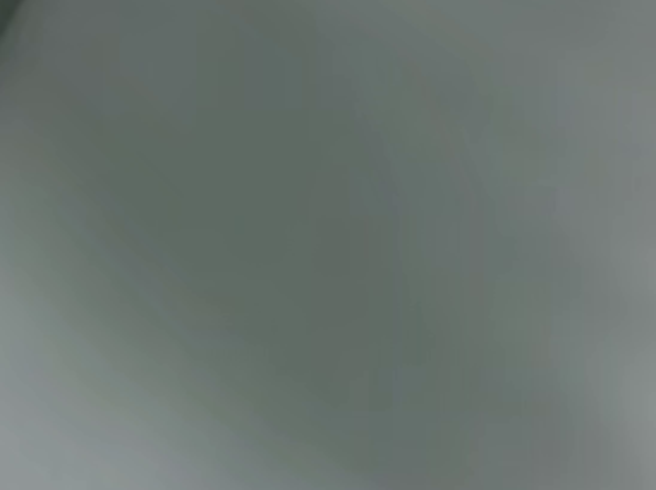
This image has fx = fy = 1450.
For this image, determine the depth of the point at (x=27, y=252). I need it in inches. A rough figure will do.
8 inches.
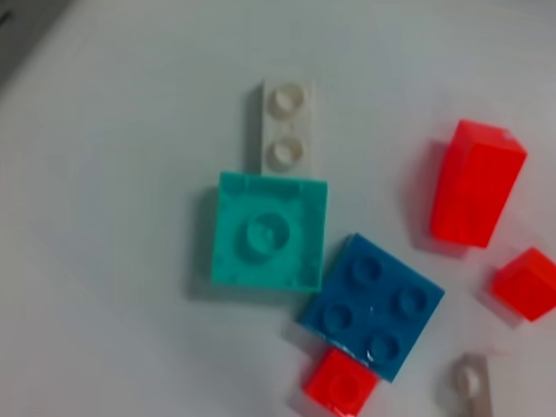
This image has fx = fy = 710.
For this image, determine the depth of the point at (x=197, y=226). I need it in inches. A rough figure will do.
8 inches.
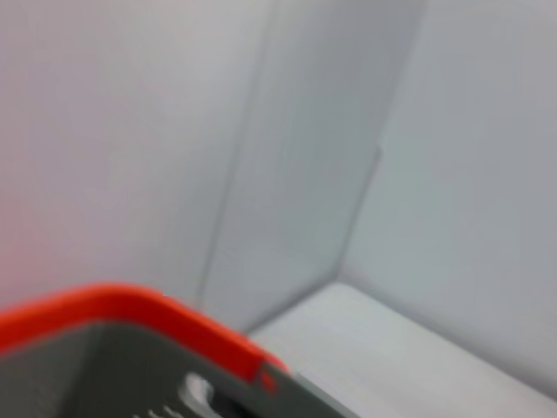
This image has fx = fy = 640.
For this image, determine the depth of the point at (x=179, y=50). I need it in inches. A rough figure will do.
18 inches.
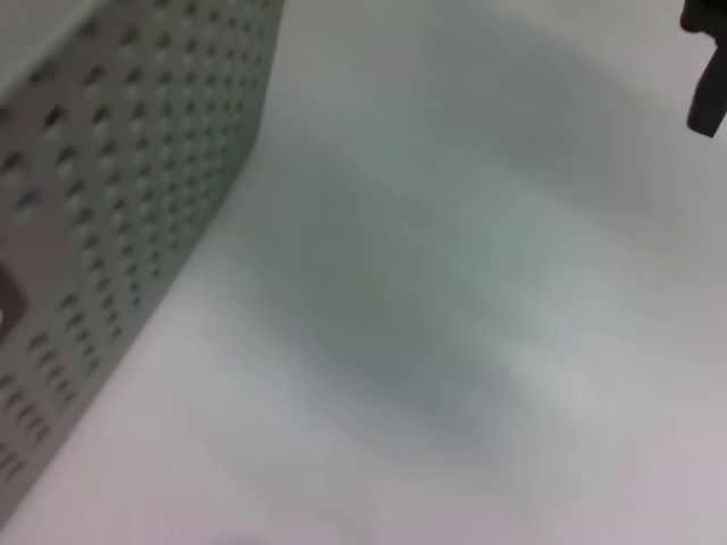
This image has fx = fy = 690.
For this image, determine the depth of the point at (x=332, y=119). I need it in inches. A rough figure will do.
11 inches.
